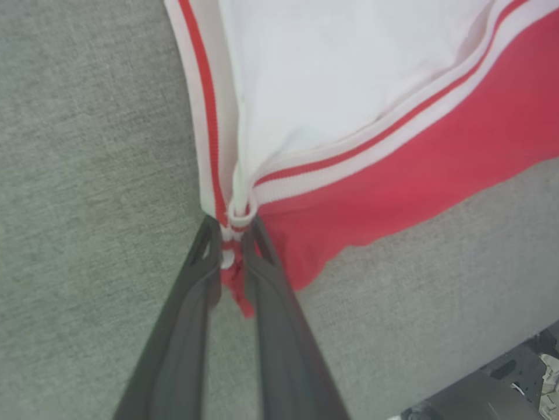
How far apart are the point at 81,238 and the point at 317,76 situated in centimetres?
10.4

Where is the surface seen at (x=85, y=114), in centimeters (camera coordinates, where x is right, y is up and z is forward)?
(-6.6, 3.3, 8.8)

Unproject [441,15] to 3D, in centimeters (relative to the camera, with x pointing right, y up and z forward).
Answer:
(6.5, 7.8, 11.6)

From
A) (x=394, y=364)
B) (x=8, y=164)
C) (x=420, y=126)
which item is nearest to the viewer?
(x=8, y=164)

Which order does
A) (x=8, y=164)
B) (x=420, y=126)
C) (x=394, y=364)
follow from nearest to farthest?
(x=8, y=164)
(x=420, y=126)
(x=394, y=364)

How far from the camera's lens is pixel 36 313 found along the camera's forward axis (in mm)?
92

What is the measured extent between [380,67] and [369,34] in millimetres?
13

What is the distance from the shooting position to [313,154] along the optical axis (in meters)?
0.11

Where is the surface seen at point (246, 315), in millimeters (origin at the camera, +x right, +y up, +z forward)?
(-14, -43, 116)

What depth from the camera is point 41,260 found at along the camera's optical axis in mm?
90

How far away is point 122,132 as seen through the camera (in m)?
0.09

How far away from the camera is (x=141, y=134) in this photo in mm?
94

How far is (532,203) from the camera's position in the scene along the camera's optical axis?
0.16 metres

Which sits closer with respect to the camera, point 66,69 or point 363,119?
point 66,69

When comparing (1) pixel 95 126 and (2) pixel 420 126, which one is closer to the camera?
(1) pixel 95 126

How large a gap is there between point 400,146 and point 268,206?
0.06 meters

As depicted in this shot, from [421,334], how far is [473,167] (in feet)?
0.28

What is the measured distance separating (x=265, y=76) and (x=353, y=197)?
0.06 meters

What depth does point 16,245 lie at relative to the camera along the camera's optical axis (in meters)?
0.09

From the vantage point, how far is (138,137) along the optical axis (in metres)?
0.09

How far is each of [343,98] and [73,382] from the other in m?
0.15

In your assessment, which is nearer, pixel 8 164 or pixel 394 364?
pixel 8 164

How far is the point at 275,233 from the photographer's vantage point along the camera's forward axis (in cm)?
11.1
